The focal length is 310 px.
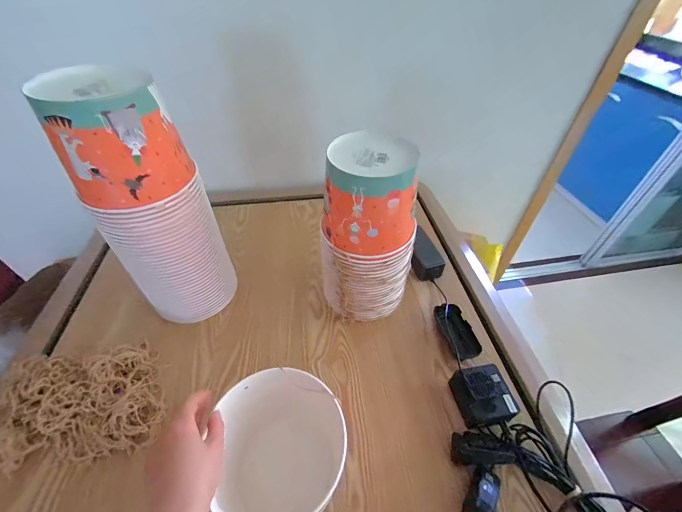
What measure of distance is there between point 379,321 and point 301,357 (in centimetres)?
15.8

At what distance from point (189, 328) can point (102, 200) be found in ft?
0.914

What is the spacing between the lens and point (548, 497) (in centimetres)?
40.1

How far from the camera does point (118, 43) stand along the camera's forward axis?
69.5 cm

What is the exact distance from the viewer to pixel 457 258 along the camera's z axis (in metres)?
0.713

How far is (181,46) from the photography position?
2.437ft

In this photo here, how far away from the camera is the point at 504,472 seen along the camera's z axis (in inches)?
16.98

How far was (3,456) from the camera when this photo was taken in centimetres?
41.4

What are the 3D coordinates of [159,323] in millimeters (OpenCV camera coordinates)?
(-343, 127, 581)

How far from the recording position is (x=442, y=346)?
556 mm

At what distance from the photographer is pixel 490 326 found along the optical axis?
0.595 metres

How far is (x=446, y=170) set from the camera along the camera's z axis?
1.486m

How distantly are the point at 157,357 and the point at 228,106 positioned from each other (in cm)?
64.2

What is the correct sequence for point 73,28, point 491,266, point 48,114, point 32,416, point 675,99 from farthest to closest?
1. point 675,99
2. point 491,266
3. point 73,28
4. point 32,416
5. point 48,114

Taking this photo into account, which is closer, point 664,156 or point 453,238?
point 453,238

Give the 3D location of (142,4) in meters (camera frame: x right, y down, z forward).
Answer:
(-0.445, -0.564, 0.691)

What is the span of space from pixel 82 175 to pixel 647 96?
7.230ft

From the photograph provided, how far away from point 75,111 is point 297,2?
0.612m

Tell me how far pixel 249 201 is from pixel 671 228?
195.4 cm

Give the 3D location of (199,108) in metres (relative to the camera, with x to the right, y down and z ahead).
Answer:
(-0.368, -0.386, 0.802)

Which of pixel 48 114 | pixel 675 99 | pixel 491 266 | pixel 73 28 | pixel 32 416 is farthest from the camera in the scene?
pixel 675 99

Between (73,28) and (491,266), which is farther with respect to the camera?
(491,266)

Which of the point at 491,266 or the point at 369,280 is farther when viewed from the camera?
the point at 491,266
